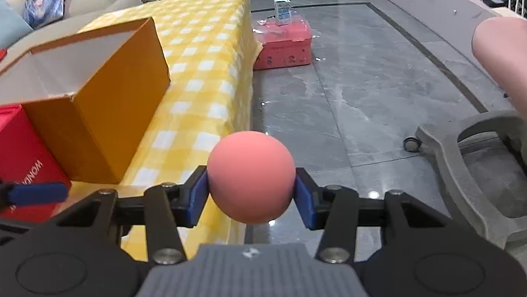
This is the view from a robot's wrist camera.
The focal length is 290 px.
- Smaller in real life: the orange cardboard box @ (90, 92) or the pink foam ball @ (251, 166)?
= pink foam ball
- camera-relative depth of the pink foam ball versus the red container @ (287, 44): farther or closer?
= closer
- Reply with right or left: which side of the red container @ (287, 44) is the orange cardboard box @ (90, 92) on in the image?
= left
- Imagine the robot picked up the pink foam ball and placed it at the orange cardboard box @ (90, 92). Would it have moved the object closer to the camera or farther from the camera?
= farther
